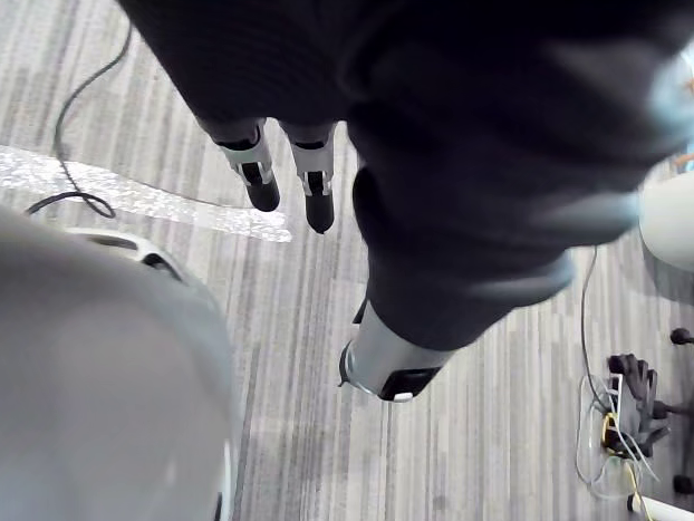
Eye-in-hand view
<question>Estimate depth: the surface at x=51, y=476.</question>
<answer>Somewhere near 12.2 centimetres.</answer>
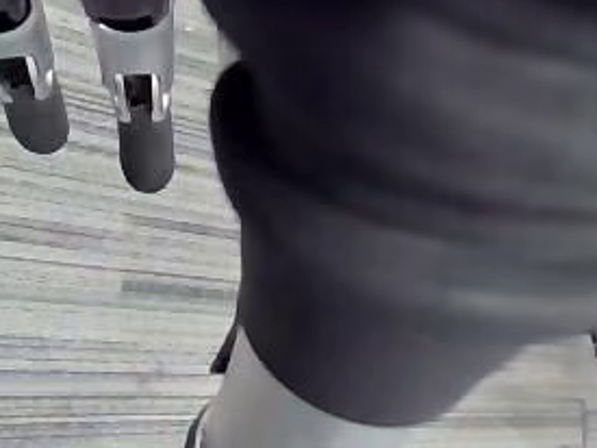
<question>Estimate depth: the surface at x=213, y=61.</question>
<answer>Somewhere near 74.3 centimetres.</answer>
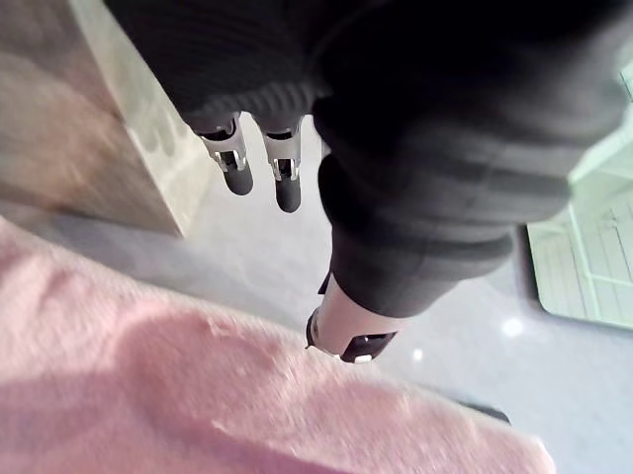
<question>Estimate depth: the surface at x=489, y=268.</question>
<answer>Somewhere near 6.6 centimetres.</answer>
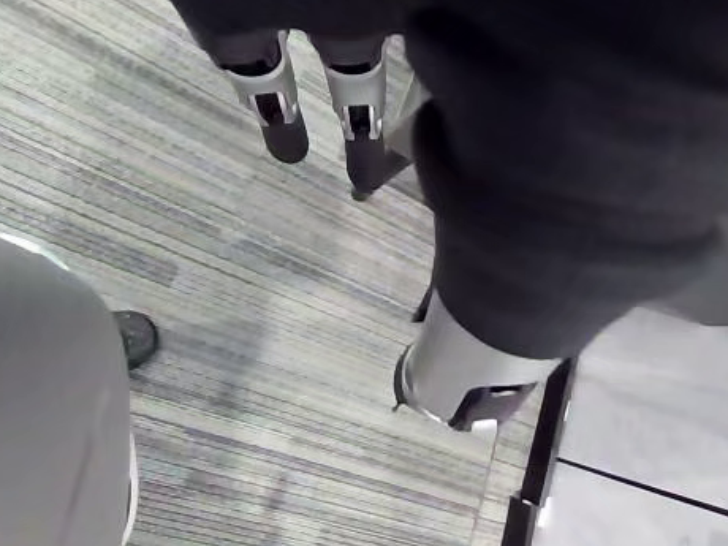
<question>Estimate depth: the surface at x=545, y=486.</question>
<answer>Somewhere near 71.6 centimetres.</answer>
